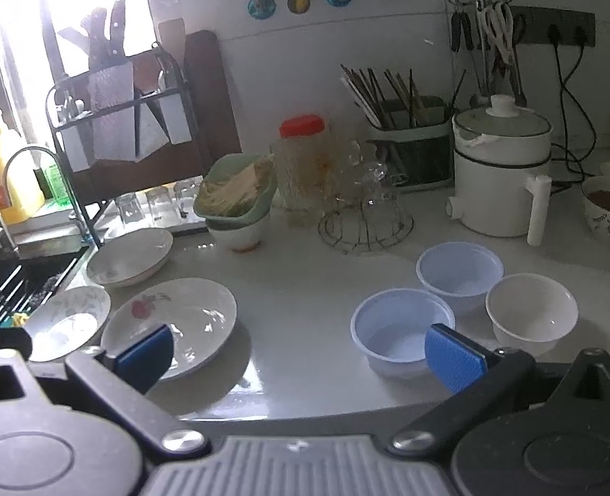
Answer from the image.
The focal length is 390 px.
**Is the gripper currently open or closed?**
The gripper is open.

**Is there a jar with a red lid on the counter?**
Yes, a jar with a red lid stands near the back of the counter.

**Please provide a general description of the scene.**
The photo shows a kitchen counter beside a sink, with plates on the left and several bowls on the right. Along the back are a rack holding knives, drinking glasses, a container of chopsticks and a white pot with a handle. A robotic gripper with blue pads is visible in the foreground.

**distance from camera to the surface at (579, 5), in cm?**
61.5

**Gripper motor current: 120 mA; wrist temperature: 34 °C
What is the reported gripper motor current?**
120 mA

